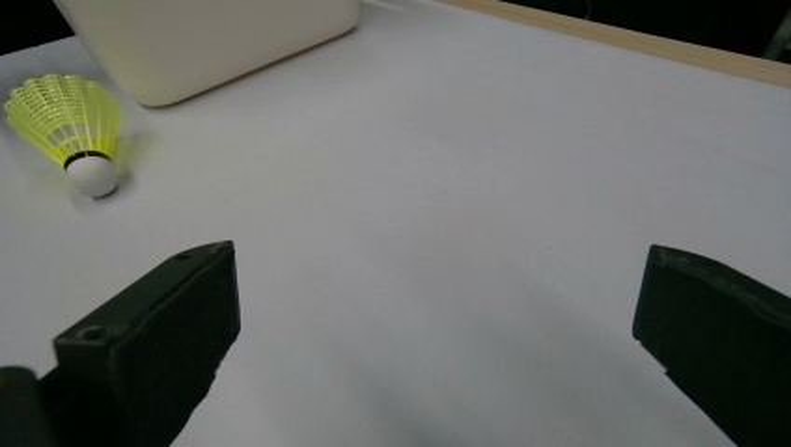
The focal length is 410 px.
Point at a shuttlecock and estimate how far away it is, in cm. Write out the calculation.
Position in the image: (71, 127)
Edge pixels: (48, 156), (107, 91)
Span in pixels = sqrt((107 - 48)^2 + (156 - 91)^2) = 88 px
Actual span: about 6.1 cm
Depth = focal length * actual span / span in pixels = 410 * 6.1 / 88 = 28.4 cm
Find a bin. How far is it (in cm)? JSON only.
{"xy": [209, 36], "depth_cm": 33.4}
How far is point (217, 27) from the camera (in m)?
0.33
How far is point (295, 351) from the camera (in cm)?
17.6
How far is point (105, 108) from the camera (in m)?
0.29
